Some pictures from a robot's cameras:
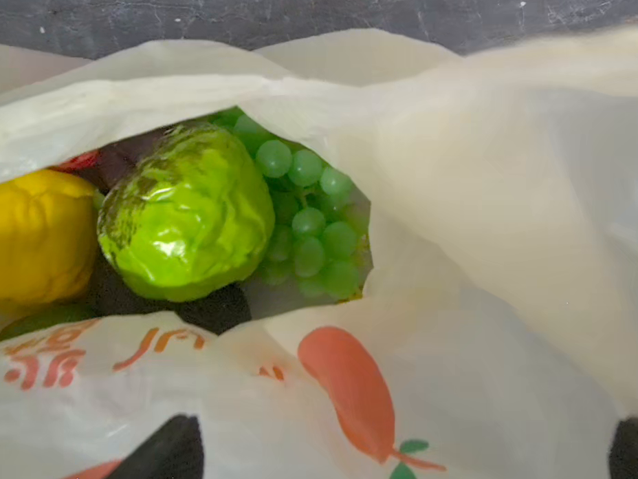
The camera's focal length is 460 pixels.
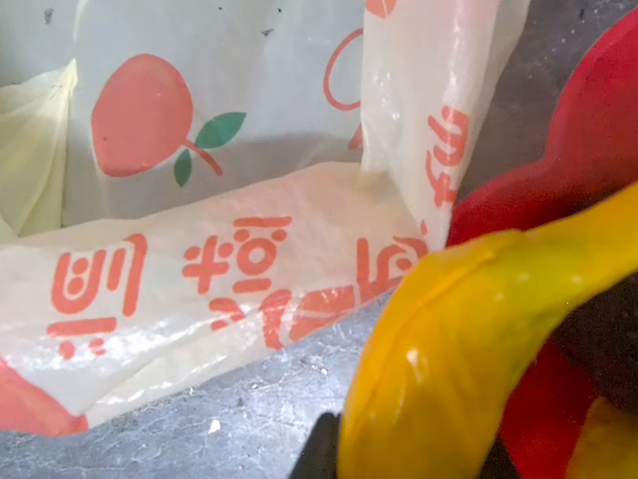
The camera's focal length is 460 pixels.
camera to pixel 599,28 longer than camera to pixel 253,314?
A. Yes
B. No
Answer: A. Yes
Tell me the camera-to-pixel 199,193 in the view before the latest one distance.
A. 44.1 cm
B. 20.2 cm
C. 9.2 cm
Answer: B. 20.2 cm
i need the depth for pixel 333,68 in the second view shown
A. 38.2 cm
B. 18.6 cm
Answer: B. 18.6 cm
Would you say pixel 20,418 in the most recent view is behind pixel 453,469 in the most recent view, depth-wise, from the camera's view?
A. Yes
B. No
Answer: A. Yes
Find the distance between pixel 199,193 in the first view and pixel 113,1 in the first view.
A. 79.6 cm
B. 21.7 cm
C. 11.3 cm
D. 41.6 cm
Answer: B. 21.7 cm
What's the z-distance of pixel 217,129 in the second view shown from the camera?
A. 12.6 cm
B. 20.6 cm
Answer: B. 20.6 cm
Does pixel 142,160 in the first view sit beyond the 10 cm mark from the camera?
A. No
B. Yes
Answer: B. Yes
